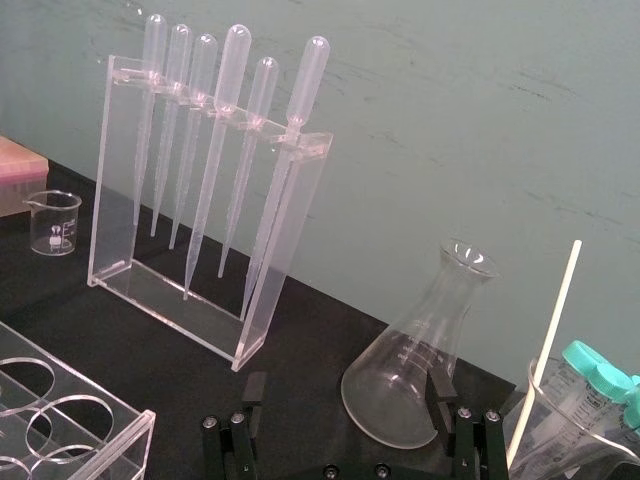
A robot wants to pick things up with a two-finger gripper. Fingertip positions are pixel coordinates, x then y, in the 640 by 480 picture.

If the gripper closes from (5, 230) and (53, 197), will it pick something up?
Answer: No

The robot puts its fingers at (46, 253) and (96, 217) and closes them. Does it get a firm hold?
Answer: Yes

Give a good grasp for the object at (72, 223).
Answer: [[9, 226], [92, 229]]

